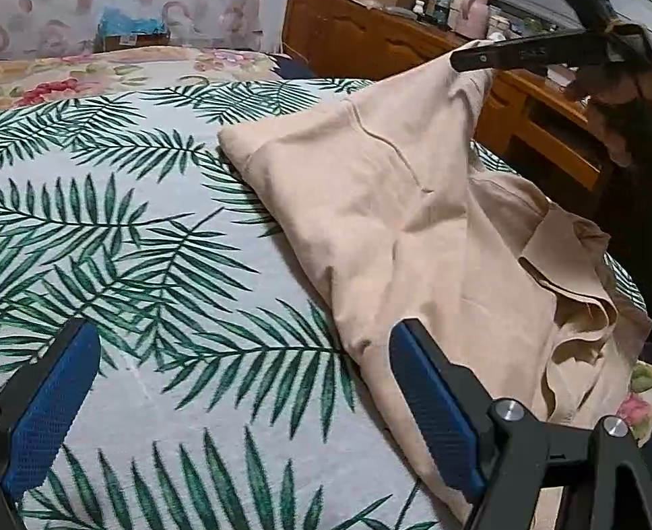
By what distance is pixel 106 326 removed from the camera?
0.18 metres

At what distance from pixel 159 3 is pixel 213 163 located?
191.6 cm

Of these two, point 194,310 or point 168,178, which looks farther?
point 168,178

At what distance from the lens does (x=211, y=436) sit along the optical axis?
6.47 inches

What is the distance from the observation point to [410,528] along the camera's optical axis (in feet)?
0.53

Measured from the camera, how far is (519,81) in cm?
120.6

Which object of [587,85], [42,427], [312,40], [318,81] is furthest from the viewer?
[312,40]

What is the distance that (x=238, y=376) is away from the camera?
0.19 m

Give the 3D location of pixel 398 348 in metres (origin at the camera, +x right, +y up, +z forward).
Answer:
(0.022, -0.024, 0.119)

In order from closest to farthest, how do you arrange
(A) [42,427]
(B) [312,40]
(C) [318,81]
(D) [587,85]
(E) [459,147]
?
(A) [42,427]
(D) [587,85]
(E) [459,147]
(C) [318,81]
(B) [312,40]

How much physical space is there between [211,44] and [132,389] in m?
2.20

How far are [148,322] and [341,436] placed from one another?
0.358 ft

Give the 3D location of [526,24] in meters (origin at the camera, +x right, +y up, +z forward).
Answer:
(0.894, 0.942, 1.383)

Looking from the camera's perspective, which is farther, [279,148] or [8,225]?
[279,148]

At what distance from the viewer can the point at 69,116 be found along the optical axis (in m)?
0.31

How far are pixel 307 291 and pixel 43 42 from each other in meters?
2.03

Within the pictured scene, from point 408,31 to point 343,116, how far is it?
1.47 m

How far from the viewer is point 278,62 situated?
1408mm

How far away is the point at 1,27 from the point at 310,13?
5.187 feet

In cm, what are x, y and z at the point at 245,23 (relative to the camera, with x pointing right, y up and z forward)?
(-39.2, 129.8, 195.1)

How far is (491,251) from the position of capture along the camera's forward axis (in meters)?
0.28

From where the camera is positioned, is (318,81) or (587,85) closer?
(587,85)

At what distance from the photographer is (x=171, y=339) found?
19.1 centimetres
